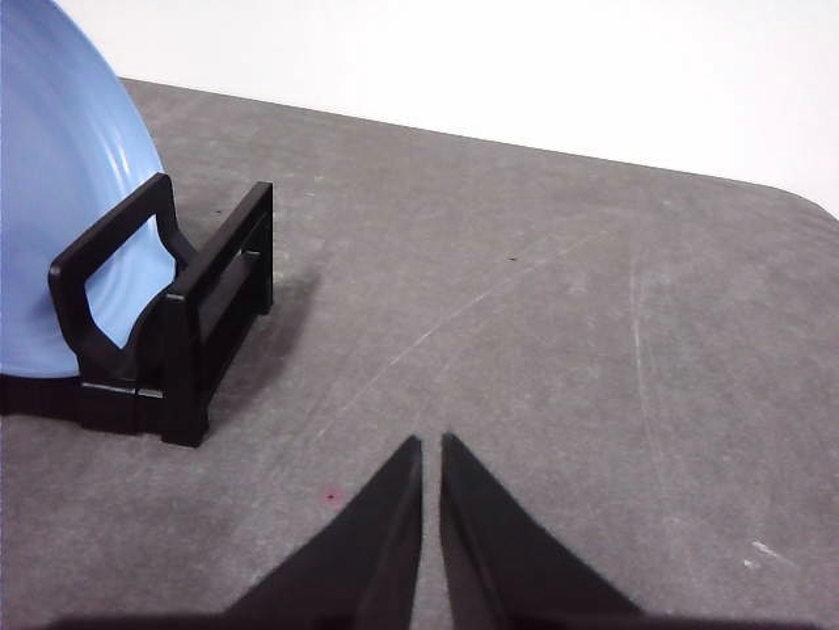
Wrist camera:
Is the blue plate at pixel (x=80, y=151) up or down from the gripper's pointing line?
up
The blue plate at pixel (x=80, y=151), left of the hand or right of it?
left
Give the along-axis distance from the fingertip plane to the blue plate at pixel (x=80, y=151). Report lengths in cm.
22.9 cm
